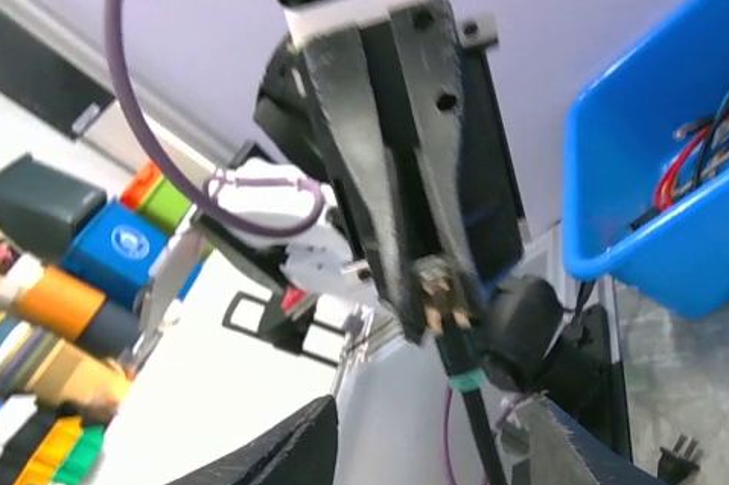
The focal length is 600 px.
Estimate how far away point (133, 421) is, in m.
2.25
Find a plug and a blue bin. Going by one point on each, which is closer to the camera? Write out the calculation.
Plug: at (679, 462), depth ≈ 42.9 cm
Blue bin: at (114, 253), depth ≈ 258.3 cm
Depths: 42.9 < 258.3
Closer to the camera: plug
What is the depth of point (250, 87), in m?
0.71
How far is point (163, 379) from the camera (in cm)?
238.0
